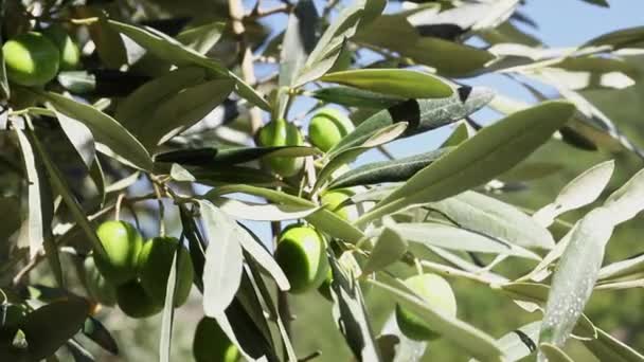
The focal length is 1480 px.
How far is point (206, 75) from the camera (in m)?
0.459
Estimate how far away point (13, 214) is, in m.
0.465
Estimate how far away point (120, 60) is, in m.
0.497
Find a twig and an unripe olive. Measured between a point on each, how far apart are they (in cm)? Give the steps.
Twig: at (68, 237), depth ≈ 51.1 cm
Unripe olive: at (162, 266), depth ≈ 44.5 cm
Offset in the image plane ≈ 4.0 cm
Depth offset = 51.1 − 44.5 = 6.6 cm
Straight-line distance = √(offset in the image plane² + depth offset²) = √(4.0² + 6.6²) = 7.7 cm
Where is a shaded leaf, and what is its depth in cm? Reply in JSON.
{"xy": [480, 157], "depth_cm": 39.9}
